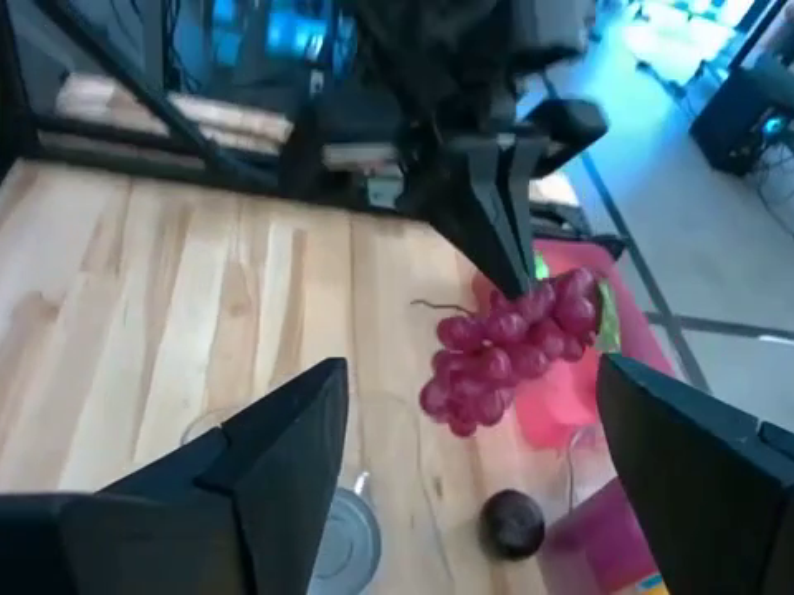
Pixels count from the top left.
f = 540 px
How distant is the grapes at (511,346) from the gripper fingertips (centimeters)?
15.5 cm

